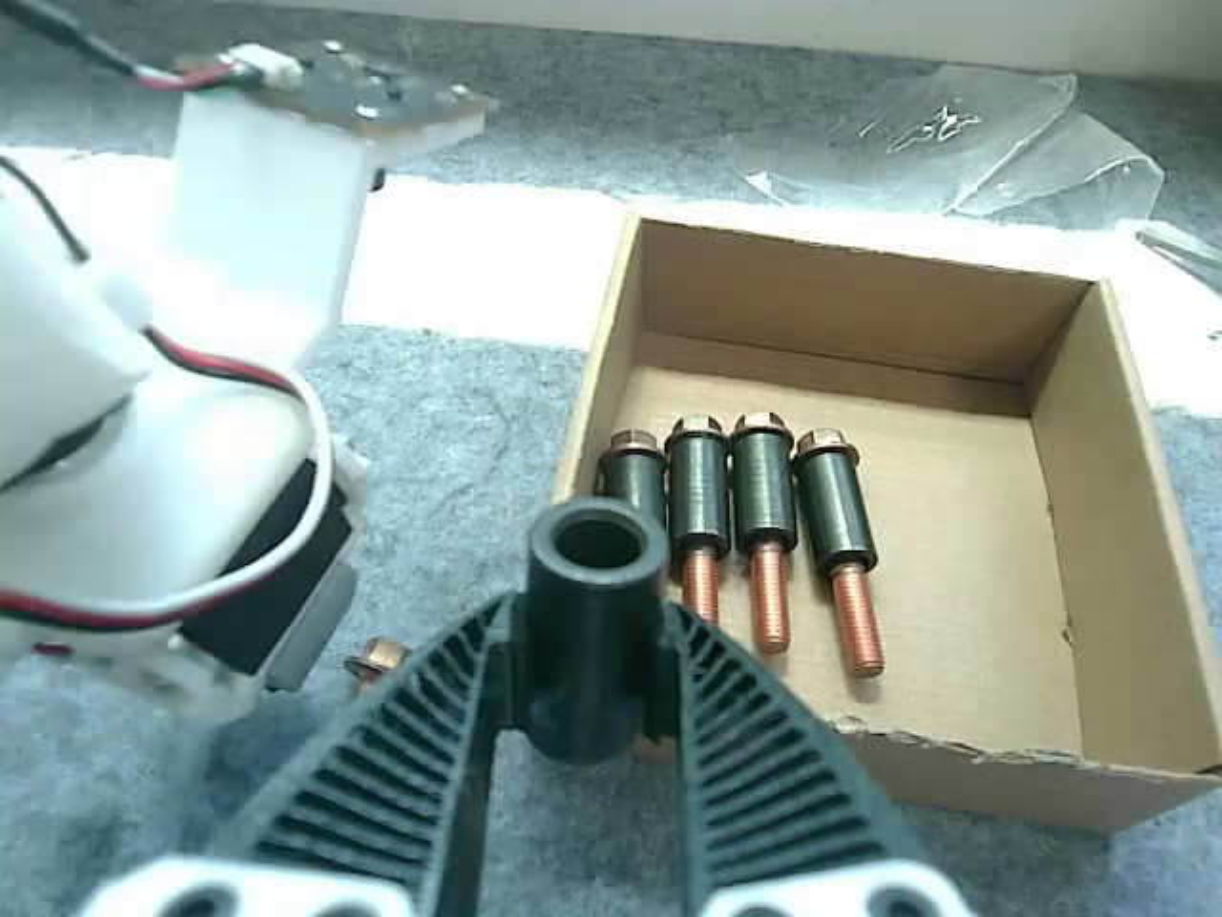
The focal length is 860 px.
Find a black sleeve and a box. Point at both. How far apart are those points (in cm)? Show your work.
Black sleeve: at (594, 633), depth ≈ 10.7 cm
Box: at (1110, 575), depth ≈ 23.1 cm
Difference across the image ≈ 13.3 cm
Depth difference = 23.1 − 10.7 = 12.4 cm
Straight-line distance = √(difference across the image² + depth difference²) = √(13.3² + 12.4²) = 18.2 cm
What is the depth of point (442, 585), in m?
0.244
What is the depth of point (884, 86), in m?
0.415
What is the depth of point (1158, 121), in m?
0.408
